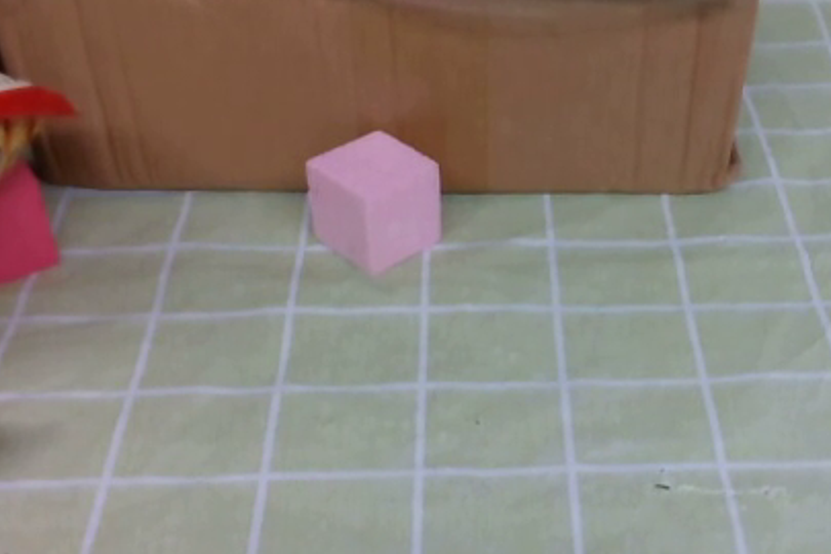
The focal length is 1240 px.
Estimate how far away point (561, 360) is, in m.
0.44
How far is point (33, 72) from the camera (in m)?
0.47
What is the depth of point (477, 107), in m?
0.48
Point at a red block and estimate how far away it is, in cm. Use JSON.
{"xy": [5, 243], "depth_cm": 45.1}
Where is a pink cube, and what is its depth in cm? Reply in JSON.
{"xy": [374, 191], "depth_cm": 45.9}
